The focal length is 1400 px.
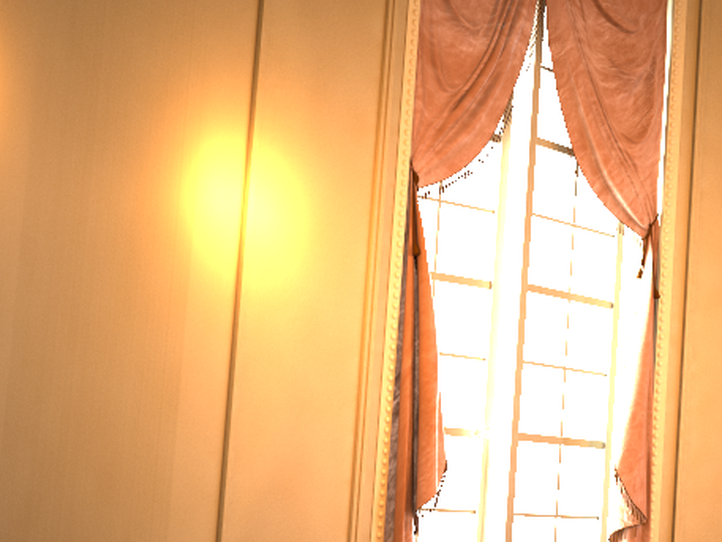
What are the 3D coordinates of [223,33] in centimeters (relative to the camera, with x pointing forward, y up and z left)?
(464, 76, 43)

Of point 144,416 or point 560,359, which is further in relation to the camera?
point 560,359

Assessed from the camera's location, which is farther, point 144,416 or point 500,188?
point 500,188

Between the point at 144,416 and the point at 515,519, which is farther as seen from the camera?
the point at 515,519

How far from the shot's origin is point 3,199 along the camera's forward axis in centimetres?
360

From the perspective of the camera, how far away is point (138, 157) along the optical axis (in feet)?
13.9

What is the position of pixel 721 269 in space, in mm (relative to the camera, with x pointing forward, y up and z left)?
(6063, 11, -1584)

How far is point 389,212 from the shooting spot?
5279 mm

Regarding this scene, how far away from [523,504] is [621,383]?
794 millimetres

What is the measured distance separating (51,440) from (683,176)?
3272mm

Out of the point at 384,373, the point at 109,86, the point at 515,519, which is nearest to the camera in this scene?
the point at 109,86

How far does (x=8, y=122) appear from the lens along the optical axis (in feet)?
11.9

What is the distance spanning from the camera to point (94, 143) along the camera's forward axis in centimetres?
404

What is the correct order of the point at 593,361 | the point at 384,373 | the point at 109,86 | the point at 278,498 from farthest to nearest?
the point at 593,361, the point at 384,373, the point at 278,498, the point at 109,86

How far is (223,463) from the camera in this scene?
458cm

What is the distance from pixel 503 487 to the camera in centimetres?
564

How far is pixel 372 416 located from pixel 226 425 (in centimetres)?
74

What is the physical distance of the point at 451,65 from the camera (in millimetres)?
5518

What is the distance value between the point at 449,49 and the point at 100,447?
2.27 meters

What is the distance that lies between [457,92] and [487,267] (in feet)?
2.53

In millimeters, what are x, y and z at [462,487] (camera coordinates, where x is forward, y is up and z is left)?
(5671, -884, -411)

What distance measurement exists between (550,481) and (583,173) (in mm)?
1310

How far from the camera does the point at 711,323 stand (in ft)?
19.7
